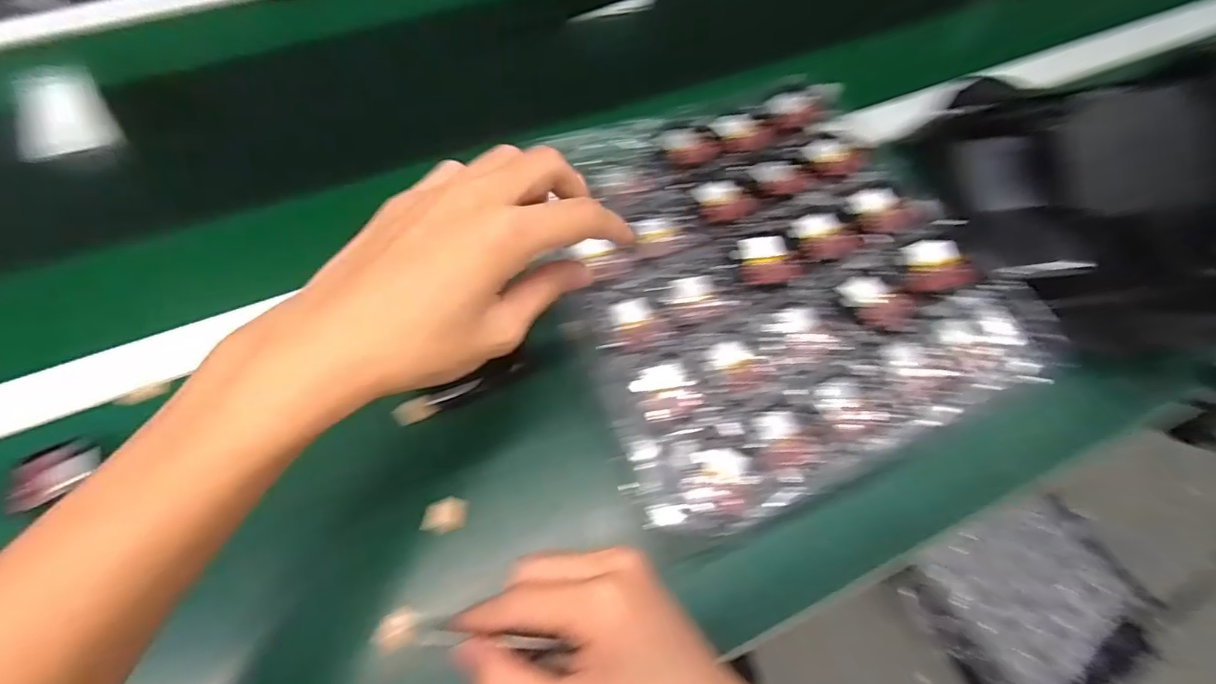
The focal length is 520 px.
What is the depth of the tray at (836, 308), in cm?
35.5
